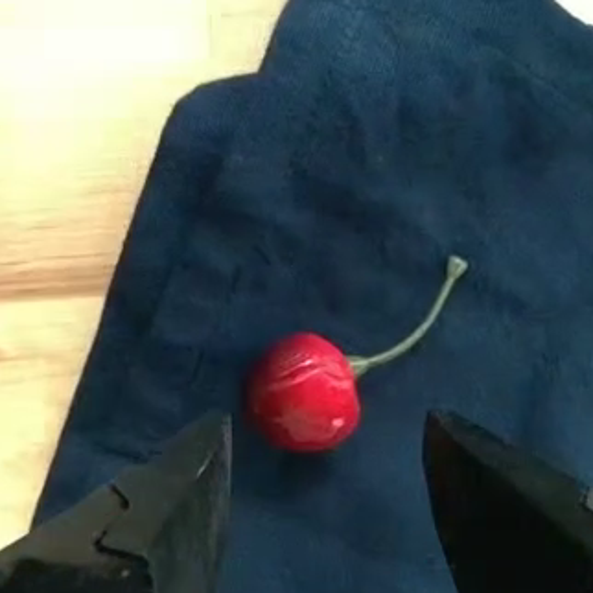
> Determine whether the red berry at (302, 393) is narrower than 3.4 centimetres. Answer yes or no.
yes
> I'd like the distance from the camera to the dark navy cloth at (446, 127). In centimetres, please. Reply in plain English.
From the lens, the dark navy cloth at (446, 127) is about 11.0 centimetres away.
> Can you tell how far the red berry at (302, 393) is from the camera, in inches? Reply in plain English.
From the lens, the red berry at (302, 393) is about 4.3 inches away.
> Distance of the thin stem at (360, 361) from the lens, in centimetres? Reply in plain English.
The z-distance from the camera to the thin stem at (360, 361) is 12.1 centimetres.
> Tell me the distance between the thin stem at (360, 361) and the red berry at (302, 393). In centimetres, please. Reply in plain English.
The estimated distance from the red berry at (302, 393) to the thin stem at (360, 361) is 1.7 centimetres.
